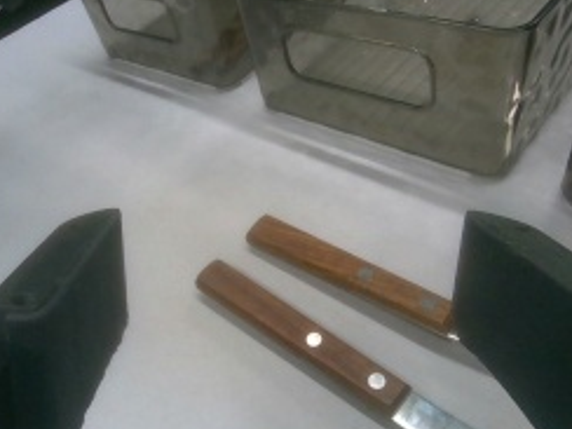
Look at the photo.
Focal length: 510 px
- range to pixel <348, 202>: 25.1 cm.
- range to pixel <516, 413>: 17.3 cm.
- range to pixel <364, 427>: 17.8 cm.
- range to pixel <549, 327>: 7.9 cm.
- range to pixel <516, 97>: 21.2 cm.
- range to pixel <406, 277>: 21.6 cm.
